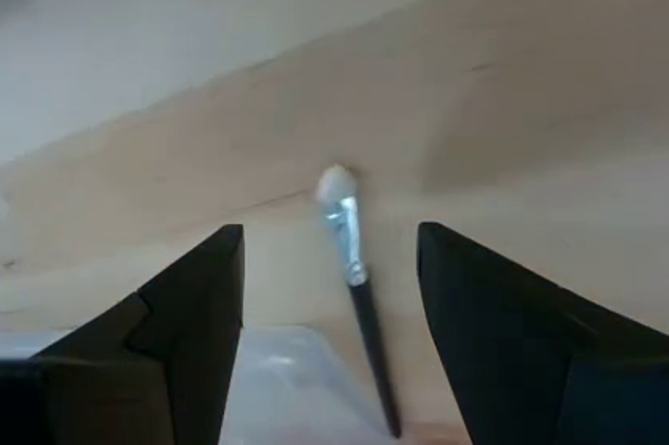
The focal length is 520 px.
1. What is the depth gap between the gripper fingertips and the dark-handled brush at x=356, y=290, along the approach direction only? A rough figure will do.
About 1 inch
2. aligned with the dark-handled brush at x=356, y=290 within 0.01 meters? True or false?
False
